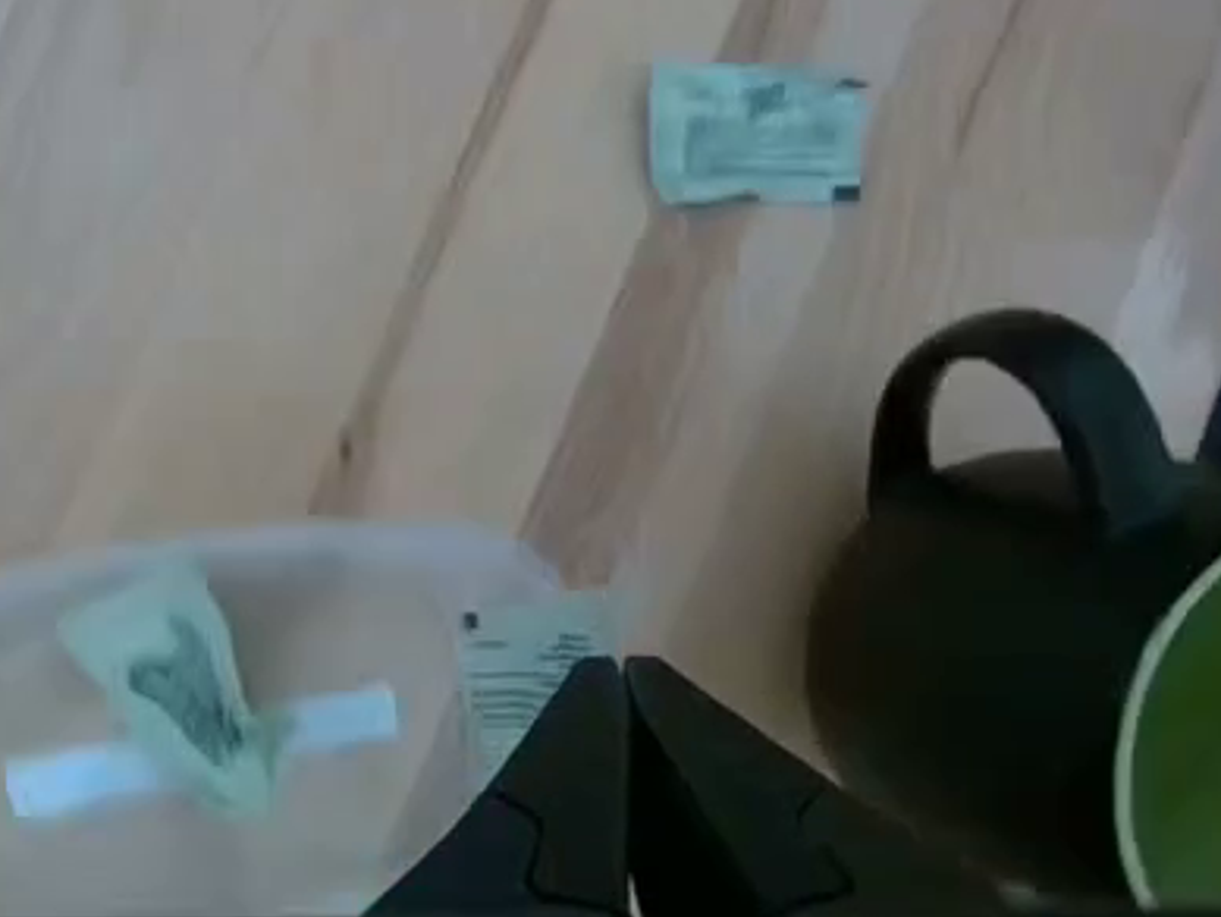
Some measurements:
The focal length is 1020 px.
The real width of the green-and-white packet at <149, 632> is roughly 2.6 cm.
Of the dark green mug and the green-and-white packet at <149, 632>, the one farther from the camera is the green-and-white packet.
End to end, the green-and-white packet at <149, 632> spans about 5.3 cm.
